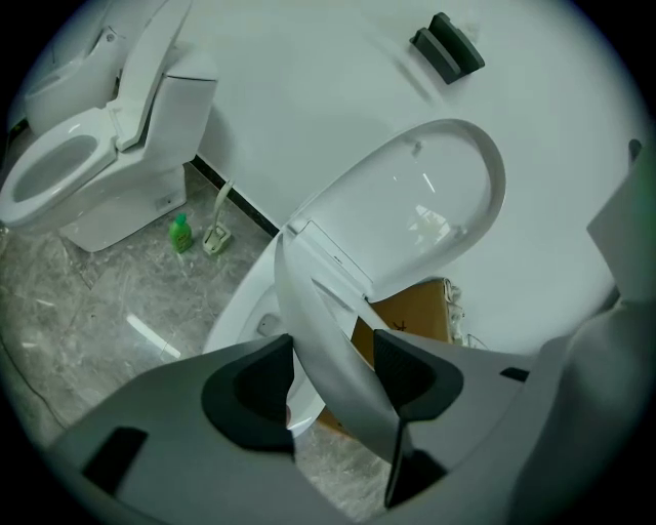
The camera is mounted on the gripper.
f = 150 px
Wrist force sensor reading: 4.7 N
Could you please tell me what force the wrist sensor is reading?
It reads 4.7 N

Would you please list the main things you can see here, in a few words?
Toilets, green bottle, brush, cardboard box, gripper

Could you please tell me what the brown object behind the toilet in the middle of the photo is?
It looks like a cardboard box.

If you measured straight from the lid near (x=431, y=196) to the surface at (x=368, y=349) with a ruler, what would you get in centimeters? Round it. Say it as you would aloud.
Seventy-two centimetres

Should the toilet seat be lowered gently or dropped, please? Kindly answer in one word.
Gently

